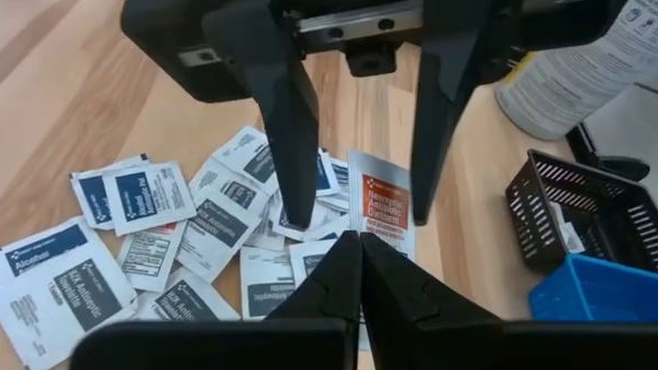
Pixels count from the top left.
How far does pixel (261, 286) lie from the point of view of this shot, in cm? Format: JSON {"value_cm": 23.8}
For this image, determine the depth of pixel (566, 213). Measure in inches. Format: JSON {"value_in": 15.5}
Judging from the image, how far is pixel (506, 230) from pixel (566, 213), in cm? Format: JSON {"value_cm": 9.7}
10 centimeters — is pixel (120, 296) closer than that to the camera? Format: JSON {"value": false}
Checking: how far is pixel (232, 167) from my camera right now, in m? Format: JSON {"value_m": 0.278}
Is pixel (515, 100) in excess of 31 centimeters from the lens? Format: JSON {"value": true}
